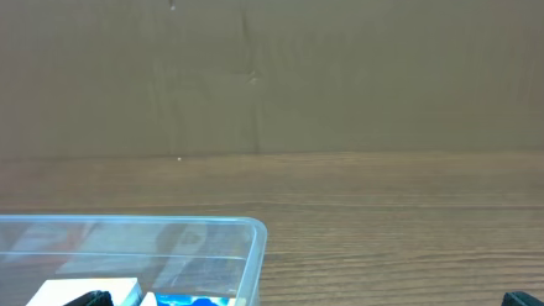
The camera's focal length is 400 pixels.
What's the spatial distance between the surface at (276,168) and the surface at (53,84) in mm? No need to be exact. Use a full sentence. From the surface at (276,168) to the surface at (53,84) it is 366 millimeters.
For this image, determine the depth of the surface at (276,168). Use mm. No need to be exact. Use a full sentence. In this image, the depth of the surface at (276,168) is roughly 592 millimeters.
quick q: the surface at (140,251) farther from cam than the surface at (53,84)? Answer yes or no. No.
